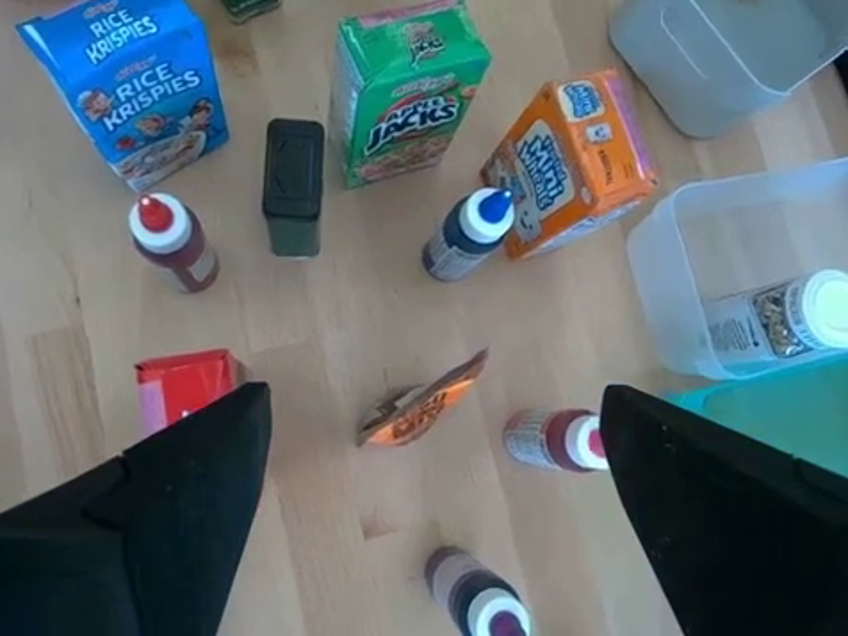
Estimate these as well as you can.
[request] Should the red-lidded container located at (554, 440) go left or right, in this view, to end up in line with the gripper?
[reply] Left
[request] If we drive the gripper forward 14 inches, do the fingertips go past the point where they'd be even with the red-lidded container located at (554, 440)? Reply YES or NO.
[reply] YES
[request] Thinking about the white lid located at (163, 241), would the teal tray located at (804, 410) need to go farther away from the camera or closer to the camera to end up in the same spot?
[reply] Closer
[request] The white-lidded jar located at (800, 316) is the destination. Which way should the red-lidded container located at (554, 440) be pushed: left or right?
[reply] Right
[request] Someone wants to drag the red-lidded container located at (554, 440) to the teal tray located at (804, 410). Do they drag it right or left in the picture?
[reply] Right
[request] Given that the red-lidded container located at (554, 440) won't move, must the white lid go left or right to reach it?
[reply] Right
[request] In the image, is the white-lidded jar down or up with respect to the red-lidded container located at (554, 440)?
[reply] Up
